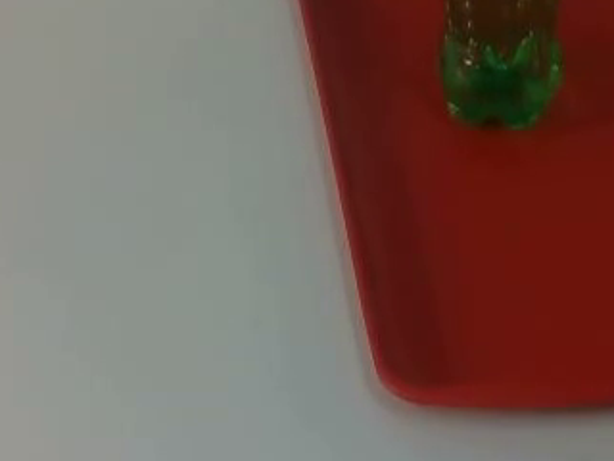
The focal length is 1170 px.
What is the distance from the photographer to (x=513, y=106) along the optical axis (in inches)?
22.19

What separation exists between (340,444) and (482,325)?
8.1 centimetres

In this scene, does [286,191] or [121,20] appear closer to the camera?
[286,191]

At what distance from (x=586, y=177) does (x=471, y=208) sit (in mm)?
57

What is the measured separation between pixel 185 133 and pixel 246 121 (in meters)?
0.031

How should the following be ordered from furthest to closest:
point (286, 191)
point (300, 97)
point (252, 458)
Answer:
point (300, 97)
point (286, 191)
point (252, 458)

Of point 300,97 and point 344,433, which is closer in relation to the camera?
point 344,433

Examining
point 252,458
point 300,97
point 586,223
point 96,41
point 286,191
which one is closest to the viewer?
point 252,458

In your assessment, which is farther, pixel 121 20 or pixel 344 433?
pixel 121 20

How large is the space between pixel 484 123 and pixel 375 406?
0.556 feet

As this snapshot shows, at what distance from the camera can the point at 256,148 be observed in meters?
0.585

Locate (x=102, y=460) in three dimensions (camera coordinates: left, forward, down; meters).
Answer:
(0.080, 0.471, 0.091)

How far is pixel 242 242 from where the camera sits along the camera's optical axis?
543 millimetres

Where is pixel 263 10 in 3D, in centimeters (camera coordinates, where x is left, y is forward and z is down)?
(2.3, 66.1, -12.0)

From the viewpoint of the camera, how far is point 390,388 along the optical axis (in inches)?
18.16

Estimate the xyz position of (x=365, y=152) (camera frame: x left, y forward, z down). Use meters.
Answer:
(-0.028, 0.569, -0.037)

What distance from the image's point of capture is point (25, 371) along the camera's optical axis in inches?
19.90

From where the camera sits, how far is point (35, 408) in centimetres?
49.2

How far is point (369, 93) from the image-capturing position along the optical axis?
0.602 meters

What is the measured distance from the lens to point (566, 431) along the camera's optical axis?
17.85 inches

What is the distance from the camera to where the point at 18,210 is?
0.574 m

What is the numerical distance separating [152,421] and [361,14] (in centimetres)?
27.2

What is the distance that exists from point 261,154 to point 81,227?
9.2cm
